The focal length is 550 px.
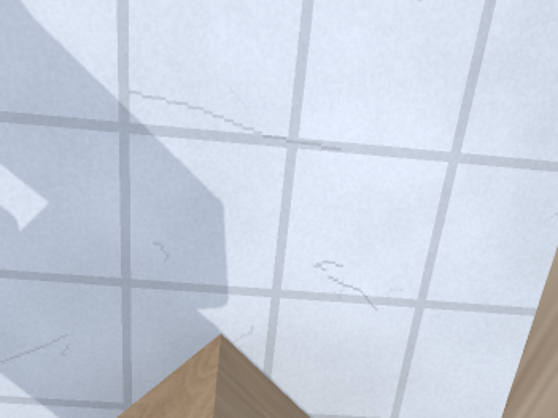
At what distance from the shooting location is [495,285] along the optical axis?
0.108m

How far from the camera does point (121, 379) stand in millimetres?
110

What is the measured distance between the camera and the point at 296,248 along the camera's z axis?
0.341 feet

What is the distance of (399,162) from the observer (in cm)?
10.1

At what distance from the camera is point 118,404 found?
111 mm

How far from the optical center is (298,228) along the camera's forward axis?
0.103 meters
